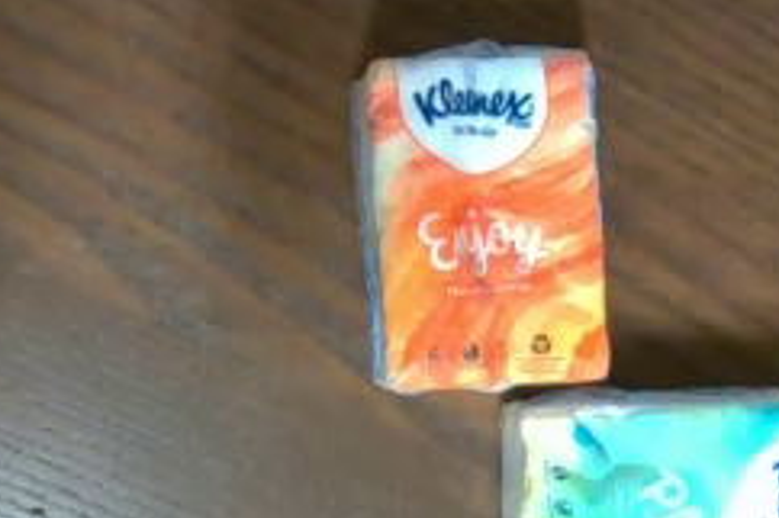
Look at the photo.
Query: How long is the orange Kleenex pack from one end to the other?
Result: About 0.076 metres.
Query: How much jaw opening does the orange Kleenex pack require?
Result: About 0.054 metres.
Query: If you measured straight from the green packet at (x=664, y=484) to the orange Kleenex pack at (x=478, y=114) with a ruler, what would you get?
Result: About 0.093 metres.
